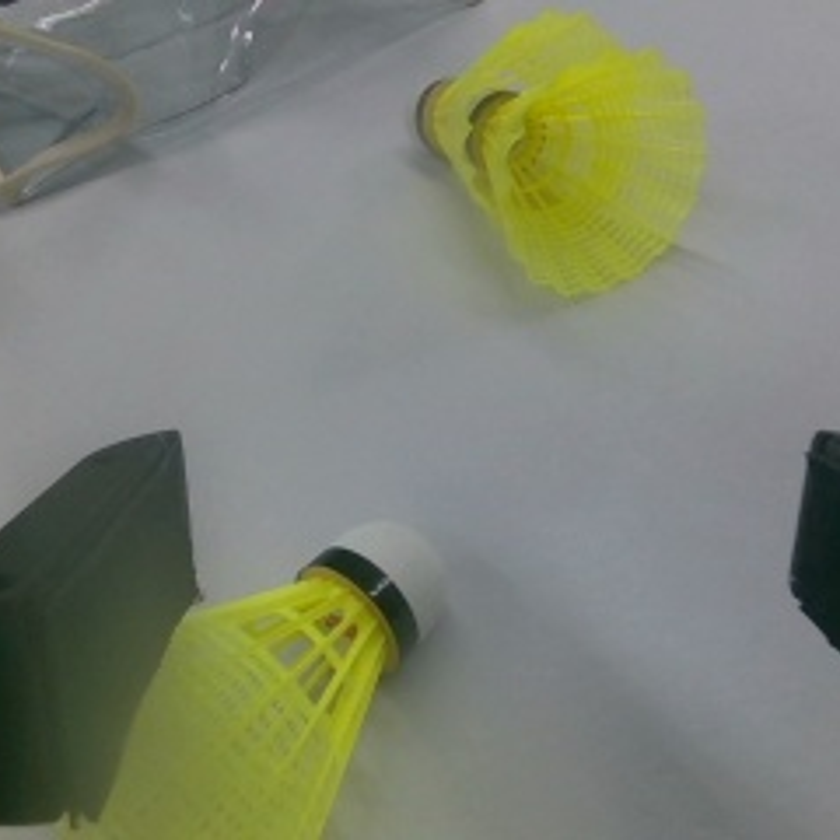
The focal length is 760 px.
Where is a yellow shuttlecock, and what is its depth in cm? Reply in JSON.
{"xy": [565, 124], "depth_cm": 23.5}
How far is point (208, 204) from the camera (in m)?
0.285
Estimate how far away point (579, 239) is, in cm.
23.1
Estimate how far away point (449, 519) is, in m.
0.177
